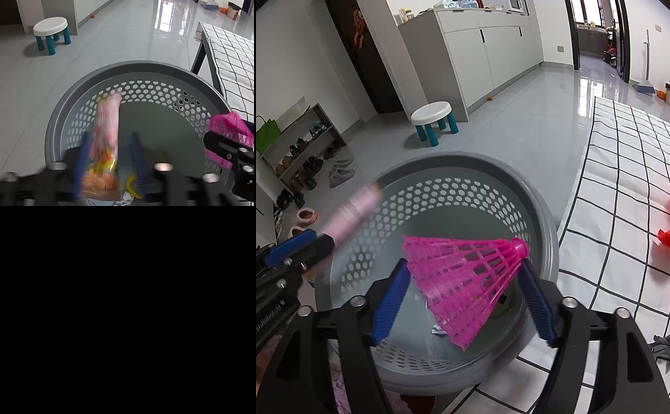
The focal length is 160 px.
Depth estimate for the grey perforated bin @ (136, 66), please. (in centimeters) -> 26.3 cm or so.
Hey, which is nearer the camera, the spot at pixel (214, 19) or the spot at pixel (193, 107)? -> Going with the spot at pixel (193, 107).
Depth difference? the spot at pixel (122, 15) vs. the crumpled white scrap @ (123, 203). (in centimeters) -> The spot at pixel (122, 15) sits 124.0 cm further back.
camera to the spot at pixel (141, 57) distance pls
(in centimeters) -> It's 107.9 cm away.
How far off is the spot at pixel (152, 3) from whoever took this picture in centimeters? -> Maybe 197.6 cm.
depth of the spot at pixel (163, 181)
(in centimeters) -> Roughly 7.1 cm from the viewpoint.
Checking: how far is the crumpled white scrap @ (123, 203) from the grey perforated bin @ (136, 66) in centimeters? -> Estimated: 30.6 cm.
